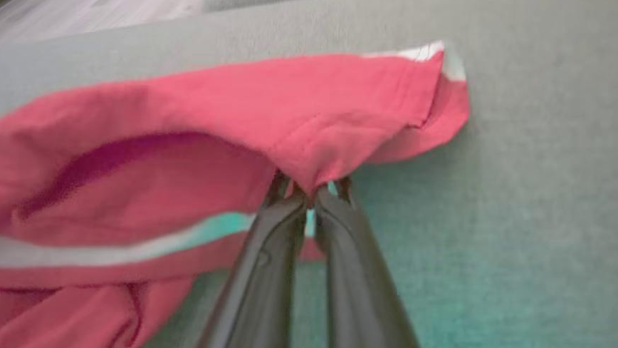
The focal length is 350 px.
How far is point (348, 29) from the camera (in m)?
0.256
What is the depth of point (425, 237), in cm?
13.1
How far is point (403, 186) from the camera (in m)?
0.148
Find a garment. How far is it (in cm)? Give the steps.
Location: (64, 219)
Edges: (137, 80), (173, 309)
Apparent size = sqrt((173 - 137)^2 + (309 - 80)^2) = 232 px
Actual size: about 9.1 cm
Depth = focal length * actual size / apparent size = 350 * 9.1 / 232 = 13.7 cm
